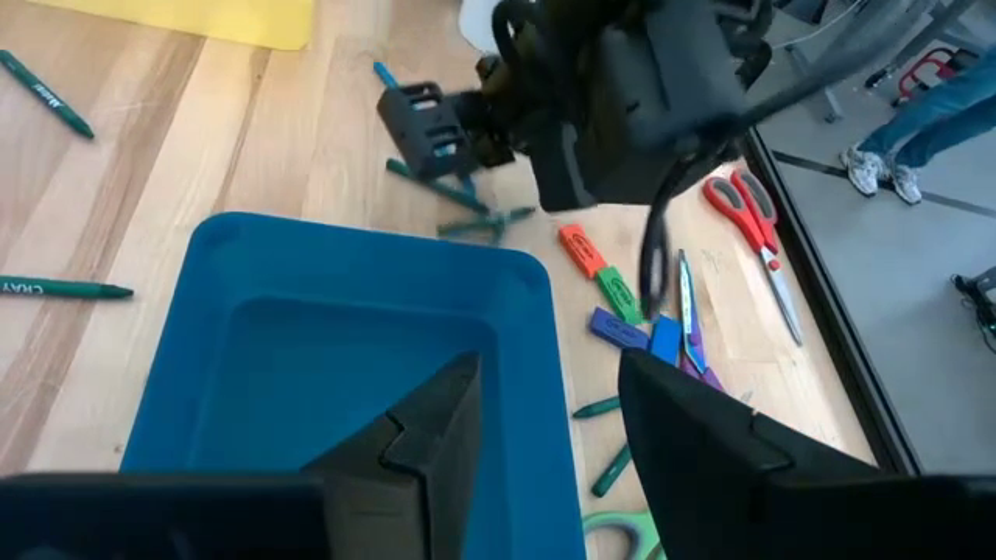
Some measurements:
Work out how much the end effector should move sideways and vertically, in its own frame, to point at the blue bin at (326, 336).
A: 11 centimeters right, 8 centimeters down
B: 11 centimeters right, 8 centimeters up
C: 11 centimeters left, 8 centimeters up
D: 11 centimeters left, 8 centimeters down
D
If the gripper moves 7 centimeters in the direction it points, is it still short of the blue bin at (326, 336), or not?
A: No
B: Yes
B
